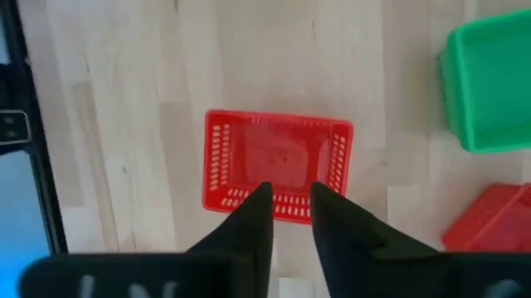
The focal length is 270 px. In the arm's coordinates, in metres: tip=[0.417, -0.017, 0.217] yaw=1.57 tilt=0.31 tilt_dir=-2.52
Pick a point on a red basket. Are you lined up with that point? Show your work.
Red basket: at (286, 150)
Where the gripper would land: (307, 145)
Offset right in the image: about -0.025 m
Offset up in the image: about -0.006 m
Image right, in the arm's axes = (cos(yaw), sin(yaw)) = (cos(1.57), sin(1.57)) = (0.001, 1.000)
Image up, in the arm's axes = (-sin(yaw), cos(yaw)) = (-1.000, 0.001)
Move = offset right * image right + offset up * image up = -0.025 * (0.001, 1.000) + (-0.006) * (-1.000, 0.001) = (0.006, -0.025) m
New position = tip + move = (0.417, -0.017) + (0.006, -0.025) = (0.423, -0.042) m
Distance to move = sqrt(0.006^2 + (-0.025)^2) = 0.026 m
Lined up (within 0.02 m)? 0.026 >= 0.02, so no
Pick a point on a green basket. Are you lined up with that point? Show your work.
Green basket: at (485, 56)
Where the gripper would land: (307, 145)
Offset right in the image: about 0.177 m
Offset up in the image: about 0.095 m
Image right, in the arm's axes = (cos(yaw), sin(yaw)) = (cos(1.57), sin(1.57)) = (0.001, 1.000)
Image up, in the arm's axes = (-sin(yaw), cos(yaw)) = (-1.000, 0.001)
Move = offset right * image right + offset up * image up = 0.177 * (0.001, 1.000) + 0.095 * (-1.000, 0.001) = (-0.095, 0.177) m
New position = tip + move = (0.417, -0.017) + (-0.095, 0.177) = (0.322, 0.160) m
Distance to move = sqrt((-0.095)^2 + 0.177^2) = 0.201 m
Lined up (within 0.02 m)? 0.201 >= 0.02, so no
